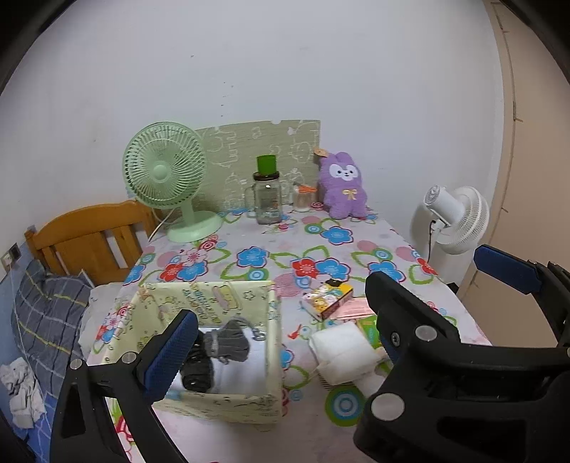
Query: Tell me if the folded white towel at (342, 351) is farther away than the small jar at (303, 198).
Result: no
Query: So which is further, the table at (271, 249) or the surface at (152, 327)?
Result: the table at (271, 249)
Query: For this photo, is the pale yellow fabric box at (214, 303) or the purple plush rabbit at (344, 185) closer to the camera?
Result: the pale yellow fabric box
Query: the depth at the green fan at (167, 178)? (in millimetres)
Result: 413 mm
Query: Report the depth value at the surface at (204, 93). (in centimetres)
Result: 49.7 cm
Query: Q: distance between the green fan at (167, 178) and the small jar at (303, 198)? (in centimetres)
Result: 38.9 cm
